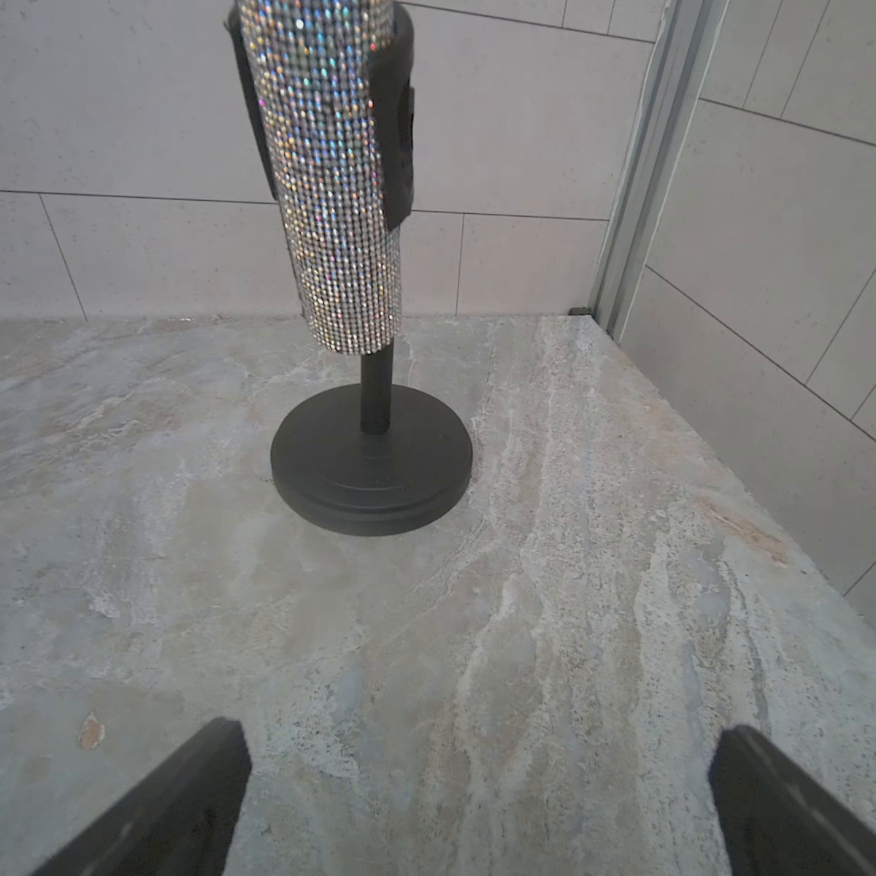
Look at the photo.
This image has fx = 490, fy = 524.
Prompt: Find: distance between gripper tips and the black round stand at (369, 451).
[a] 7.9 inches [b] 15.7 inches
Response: a

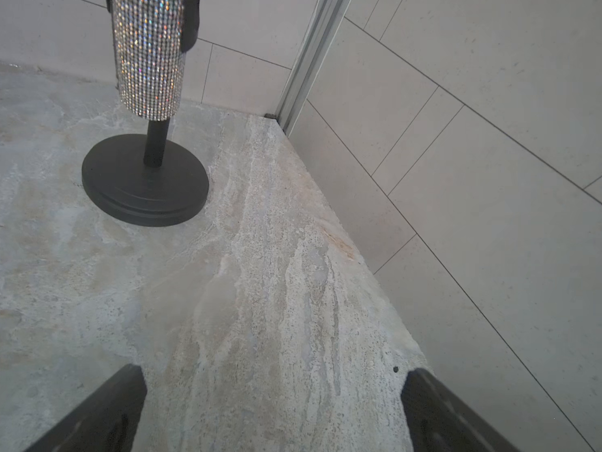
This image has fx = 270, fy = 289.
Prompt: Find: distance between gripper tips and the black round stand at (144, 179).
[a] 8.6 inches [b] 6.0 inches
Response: a

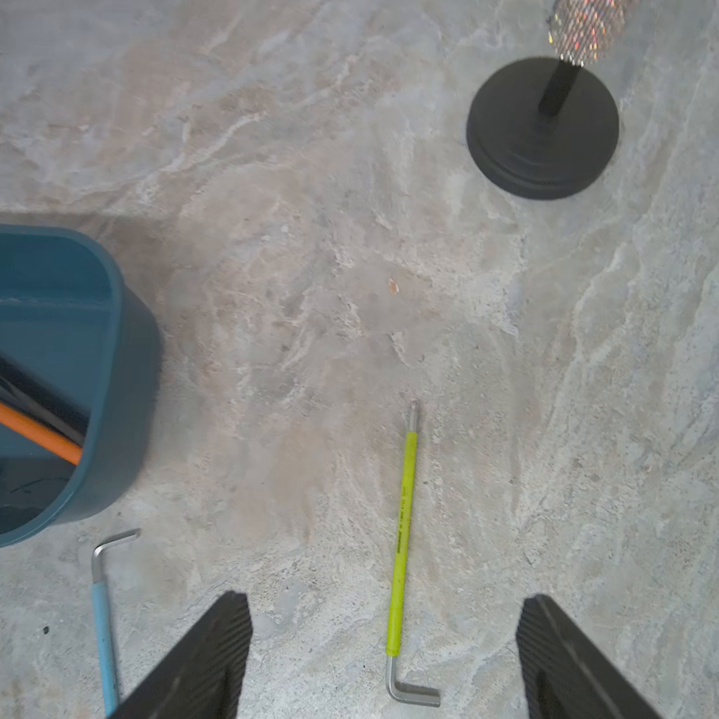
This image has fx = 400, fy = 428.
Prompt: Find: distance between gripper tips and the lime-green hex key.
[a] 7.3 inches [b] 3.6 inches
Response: a

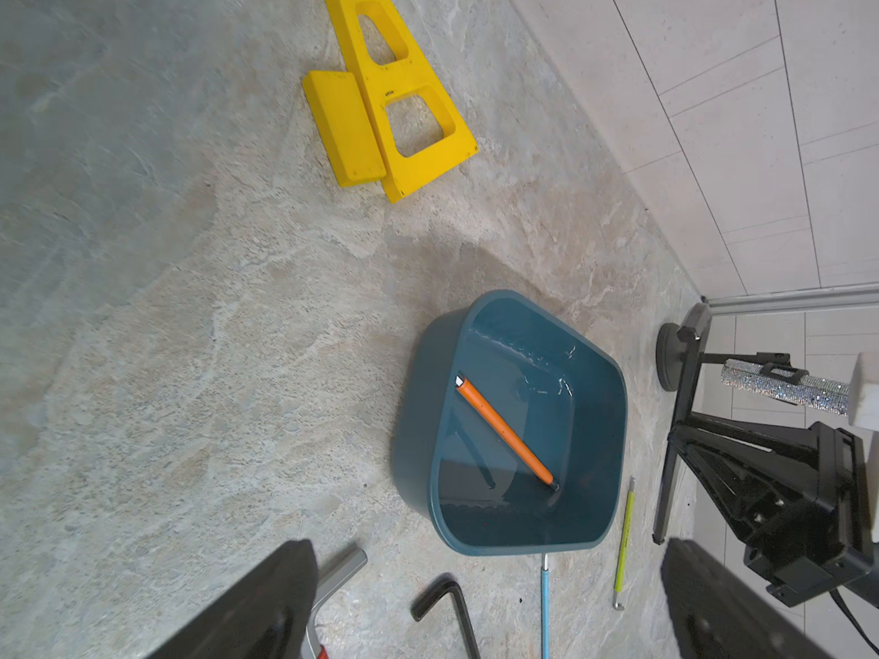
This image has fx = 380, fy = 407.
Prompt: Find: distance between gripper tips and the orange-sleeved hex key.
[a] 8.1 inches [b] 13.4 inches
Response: a

